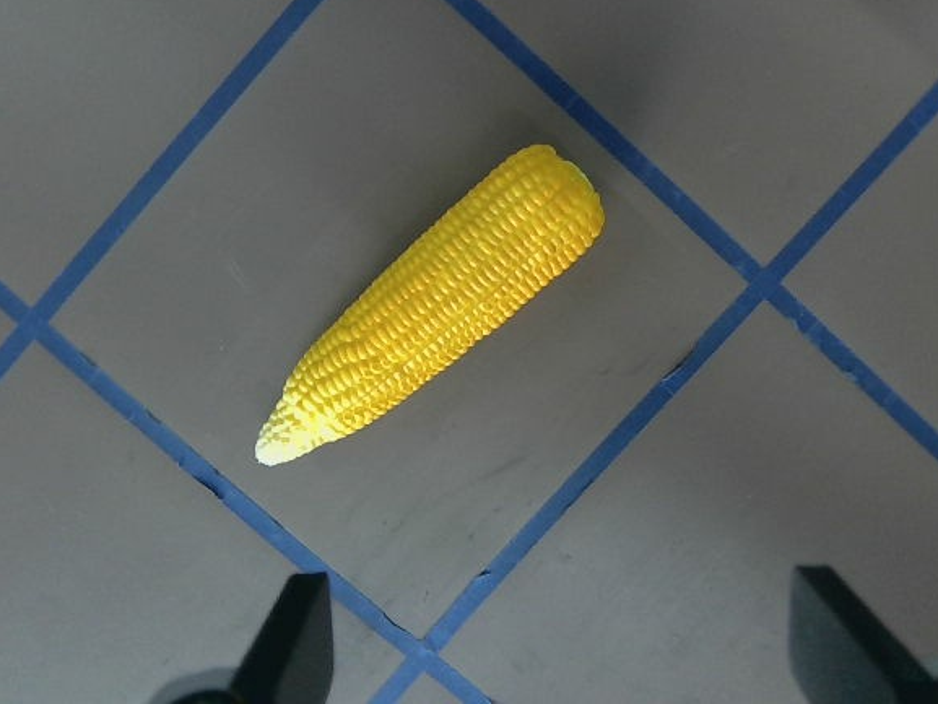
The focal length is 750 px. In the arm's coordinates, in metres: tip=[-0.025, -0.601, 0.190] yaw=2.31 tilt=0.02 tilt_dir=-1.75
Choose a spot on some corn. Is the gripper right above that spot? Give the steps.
Corn: at (529, 220)
Spot straight below the gripper: (528, 403)
Error right in the picture ≈ -0.001 m
Error up in the picture ≈ 0.083 m
Picture right, in the arm's axes = (cos(yaw), sin(yaw)) = (cos(2.31), sin(2.31)) = (-0.674, 0.739)
Picture up, in the arm's axes = (-sin(yaw), cos(yaw)) = (-0.739, -0.674)
Move = error right × picture right + error up × picture up = -0.001 × (-0.674, 0.739) + 0.083 × (-0.739, -0.674) = (-0.061, -0.057) m
Target = tip + move = (-0.025, -0.601) + (-0.061, -0.057) = (-0.086, -0.658) m
Distance to move = √((-0.061)² + (-0.057)²) = 0.083 m
Lined up (within 0.02 m)? 0.083 ≥ 0.02, so no
